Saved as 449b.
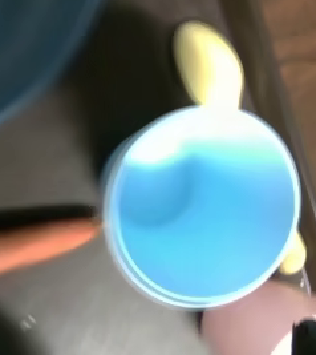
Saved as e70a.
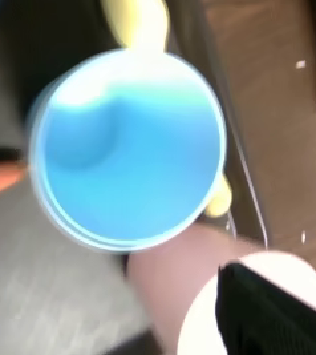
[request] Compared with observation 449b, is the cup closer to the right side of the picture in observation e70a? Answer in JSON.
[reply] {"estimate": "no"}
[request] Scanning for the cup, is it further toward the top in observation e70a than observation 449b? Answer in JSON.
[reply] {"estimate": "yes"}
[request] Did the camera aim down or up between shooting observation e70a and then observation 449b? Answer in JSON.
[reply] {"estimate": "up"}
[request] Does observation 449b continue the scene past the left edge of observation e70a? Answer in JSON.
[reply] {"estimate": "yes"}
